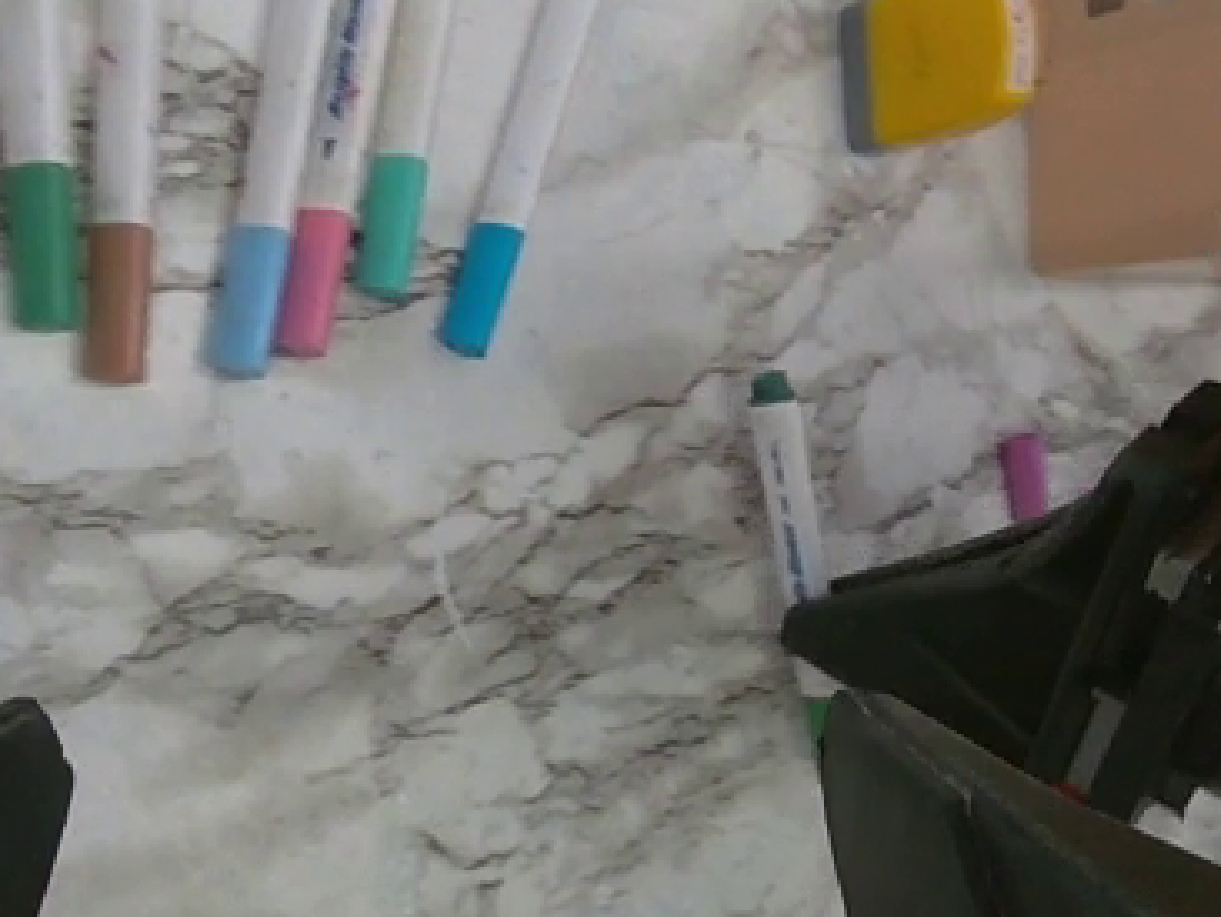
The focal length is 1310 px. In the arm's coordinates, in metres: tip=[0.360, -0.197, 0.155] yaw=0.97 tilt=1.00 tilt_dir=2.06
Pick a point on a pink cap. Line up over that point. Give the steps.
Pink cap: at (325, 228)
Spot straight below the gripper: (63, 638)
Gap right in the picture ≈ 0.053 m
Gap up in the picture ≈ 0.086 m
Picture right, in the arm's axes = (cos(yaw), sin(yaw)) = (cos(0.97), sin(0.97)) = (0.565, 0.825)
Picture up, in the arm's axes = (-sin(yaw), cos(yaw)) = (-0.825, 0.565)
Move = gap right × picture right + gap up × picture up = 0.053 × (0.565, 0.825) + 0.086 × (-0.825, 0.565) = (-0.041, 0.092) m
Target = tip + move = (0.360, -0.197) + (-0.041, 0.092) = (0.319, -0.105) m
Distance to move = √((-0.041)² + 0.092²) = 0.101 m
Lined up before the move (within 0.02 m)? 0.101 ≥ 0.02, so no
